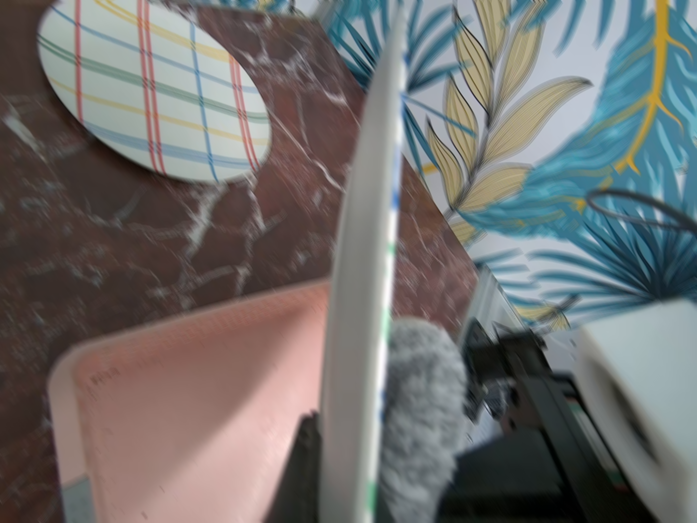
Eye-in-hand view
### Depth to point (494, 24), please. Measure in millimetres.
about 594 mm

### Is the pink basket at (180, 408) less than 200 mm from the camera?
nope

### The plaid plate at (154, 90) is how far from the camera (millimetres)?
about 338 mm

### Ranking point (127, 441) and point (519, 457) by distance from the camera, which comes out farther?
point (127, 441)

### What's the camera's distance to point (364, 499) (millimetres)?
about 53 mm

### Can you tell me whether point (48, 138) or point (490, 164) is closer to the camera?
point (48, 138)

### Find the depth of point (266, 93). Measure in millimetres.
about 479 mm

